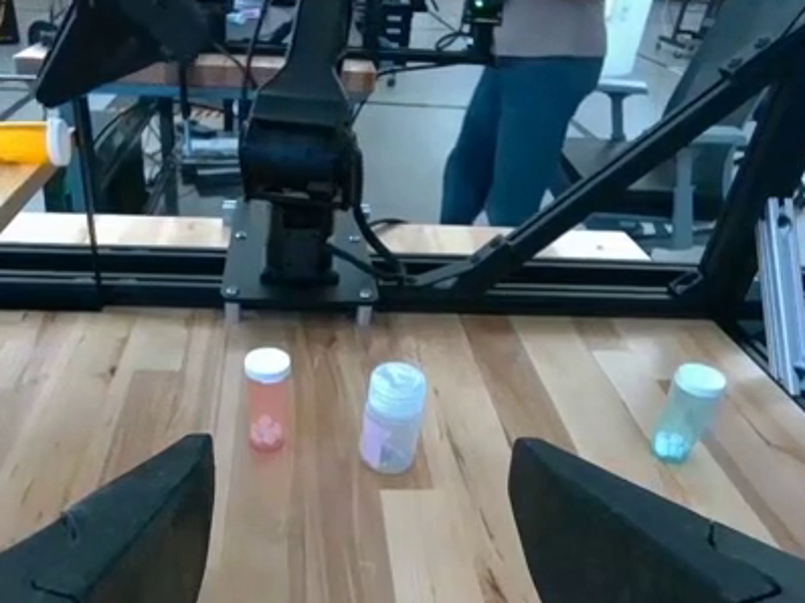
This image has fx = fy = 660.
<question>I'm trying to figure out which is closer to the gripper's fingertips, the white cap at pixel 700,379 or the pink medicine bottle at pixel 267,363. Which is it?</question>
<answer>pink medicine bottle</answer>
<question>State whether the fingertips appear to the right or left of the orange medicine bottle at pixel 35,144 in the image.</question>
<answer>right</answer>
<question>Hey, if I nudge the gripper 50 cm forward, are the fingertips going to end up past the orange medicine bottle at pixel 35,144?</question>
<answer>Yes</answer>
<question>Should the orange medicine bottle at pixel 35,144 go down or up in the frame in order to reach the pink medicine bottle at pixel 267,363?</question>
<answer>down</answer>
